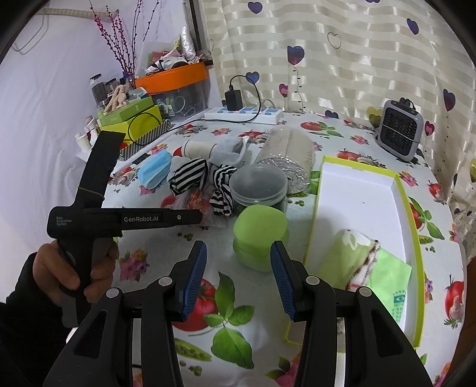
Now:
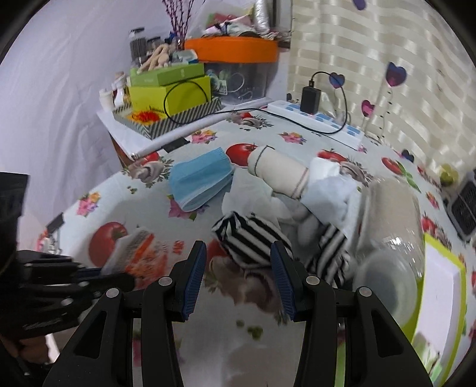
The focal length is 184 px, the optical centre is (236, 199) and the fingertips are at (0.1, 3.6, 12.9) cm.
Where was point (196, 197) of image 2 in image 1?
[153, 178]
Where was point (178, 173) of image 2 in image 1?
[141, 170]
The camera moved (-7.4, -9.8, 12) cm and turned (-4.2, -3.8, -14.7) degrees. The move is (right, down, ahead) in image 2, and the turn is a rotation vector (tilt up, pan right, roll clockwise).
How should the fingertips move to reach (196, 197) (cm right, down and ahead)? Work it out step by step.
Same point in image 1: (153, 178)
Lens distortion: too large to triangulate
Estimated depth ≈ 21.1 cm
Right of the camera = (x − centre x) × depth ÷ focal length = (196 − 236) × 21.1 ÷ 184 = -4.6 cm
Down from the camera = (y − centre y) × depth ÷ focal length = (197 − 199) × 21.1 ÷ 184 = -0.2 cm
Offset = (right, down, depth) − fingertips = (-4.6, -0.2, 21.1) − (0.1, 3.6, 12.9) = (-4.7, -3.8, 8.2) cm
If I closed now, would that point be between the fingertips? no
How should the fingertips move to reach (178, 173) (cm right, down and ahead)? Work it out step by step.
Same point in image 1: (141, 170)
Lens distortion: too large to triangulate
Estimated depth ≈ 22.5 cm
Right of the camera ≈ -7.5 cm
Down from the camera ≈ -3.4 cm
Offset = (right, down, depth) − fingertips = (-7.5, -3.4, 22.5) − (0.1, 3.6, 12.9) = (-7.6, -7.0, 9.6) cm
If I closed now, would that point be between the fingertips? no
